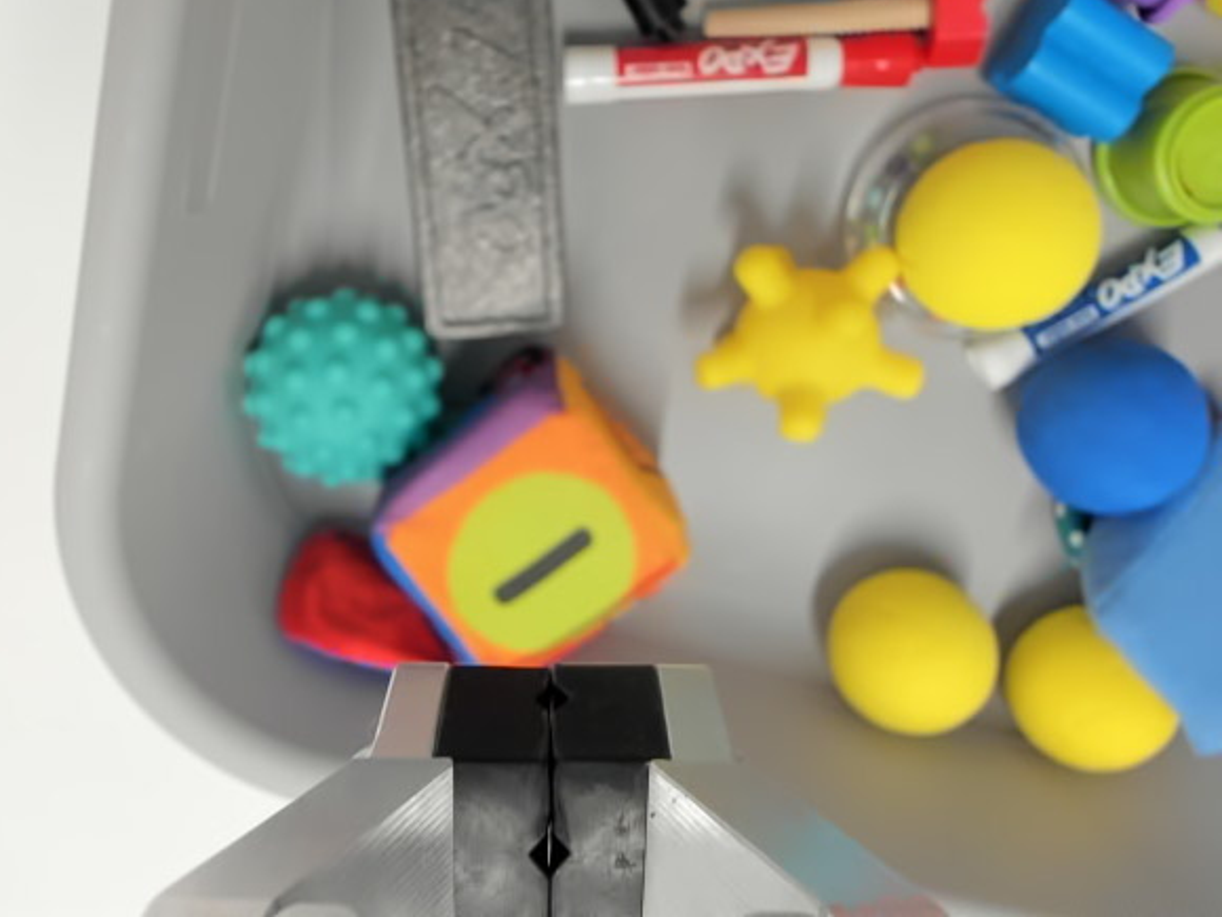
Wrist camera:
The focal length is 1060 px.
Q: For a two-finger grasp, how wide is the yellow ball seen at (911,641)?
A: Around 2.4 in.
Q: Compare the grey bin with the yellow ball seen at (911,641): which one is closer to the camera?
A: The grey bin.
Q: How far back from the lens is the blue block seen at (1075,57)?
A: Around 13.7 in.
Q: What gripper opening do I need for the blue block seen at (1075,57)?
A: Around 1.9 in.
